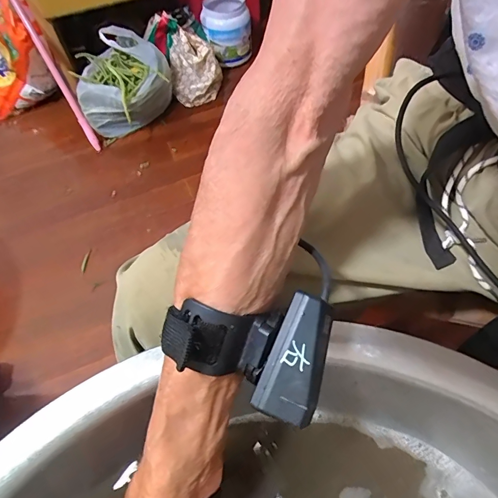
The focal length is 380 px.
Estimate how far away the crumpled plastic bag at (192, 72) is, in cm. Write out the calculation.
Edge pixels: (180, 27), (189, 108)
True size ≈ 22.9 cm
Apparent size = sqrt((189 - 180)^2 + (108 - 27)^2) = 81 px
Distance from the camera = focal length * true size / apparent size = 380 * 22.9 / 81 = 107.4 cm
